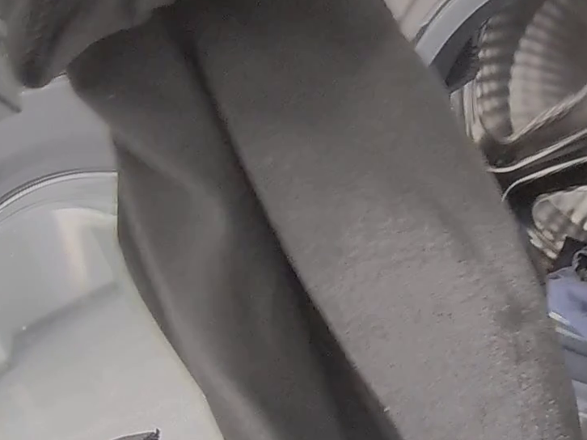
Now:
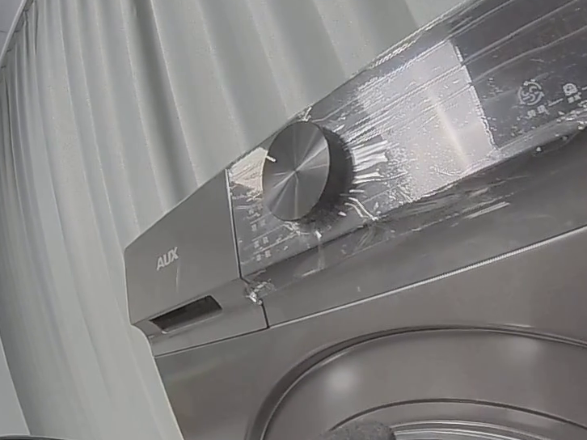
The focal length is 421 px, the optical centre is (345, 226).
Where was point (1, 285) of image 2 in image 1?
hidden
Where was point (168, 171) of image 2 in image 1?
out of view
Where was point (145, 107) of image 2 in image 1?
out of view
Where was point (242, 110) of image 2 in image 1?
out of view
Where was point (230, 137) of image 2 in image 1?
out of view
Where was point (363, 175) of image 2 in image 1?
out of view
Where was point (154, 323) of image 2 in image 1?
out of view
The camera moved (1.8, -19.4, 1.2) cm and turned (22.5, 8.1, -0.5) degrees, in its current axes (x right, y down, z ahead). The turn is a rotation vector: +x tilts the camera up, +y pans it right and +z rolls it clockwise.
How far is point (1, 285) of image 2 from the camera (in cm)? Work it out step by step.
Same point in image 1: hidden, so can't triangulate
Depth by eye ≈ 284.3 cm
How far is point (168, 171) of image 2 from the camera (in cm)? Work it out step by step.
Same point in image 1: out of view, so can't triangulate
Depth by eye ≈ 118.7 cm
